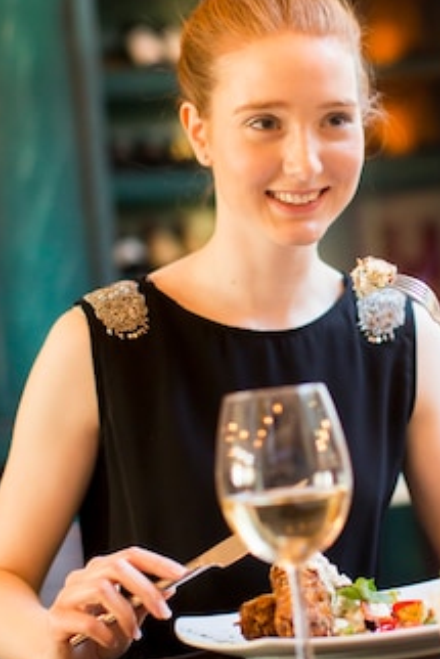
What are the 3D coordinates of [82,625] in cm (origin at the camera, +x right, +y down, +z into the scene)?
(-12, 25, 137)

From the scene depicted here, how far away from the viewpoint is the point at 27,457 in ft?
6.06

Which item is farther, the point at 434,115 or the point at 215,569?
the point at 434,115

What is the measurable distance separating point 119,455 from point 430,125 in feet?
16.3

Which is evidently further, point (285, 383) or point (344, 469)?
point (285, 383)

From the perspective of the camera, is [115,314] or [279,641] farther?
[115,314]

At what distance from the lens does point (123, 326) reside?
1.96 metres

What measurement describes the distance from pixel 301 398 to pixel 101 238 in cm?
401

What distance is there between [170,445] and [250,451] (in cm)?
82

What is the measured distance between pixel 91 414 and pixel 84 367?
0.06m

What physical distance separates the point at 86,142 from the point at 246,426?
401 centimetres

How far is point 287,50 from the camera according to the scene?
1911mm

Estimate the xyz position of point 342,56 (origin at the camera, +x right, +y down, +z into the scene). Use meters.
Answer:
(0.15, -0.33, 1.92)

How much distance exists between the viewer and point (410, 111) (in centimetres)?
665

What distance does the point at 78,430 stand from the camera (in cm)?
191

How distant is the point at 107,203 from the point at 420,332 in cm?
318

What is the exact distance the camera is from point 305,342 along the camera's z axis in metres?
2.02

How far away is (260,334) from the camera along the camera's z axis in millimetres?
2003

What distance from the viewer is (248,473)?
1115 millimetres

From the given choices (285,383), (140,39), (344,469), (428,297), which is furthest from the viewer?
(140,39)

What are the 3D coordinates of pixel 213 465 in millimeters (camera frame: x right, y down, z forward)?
(-7, 163, 1931)

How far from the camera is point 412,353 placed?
2.07 m

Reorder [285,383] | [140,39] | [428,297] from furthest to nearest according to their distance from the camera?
[140,39] → [285,383] → [428,297]
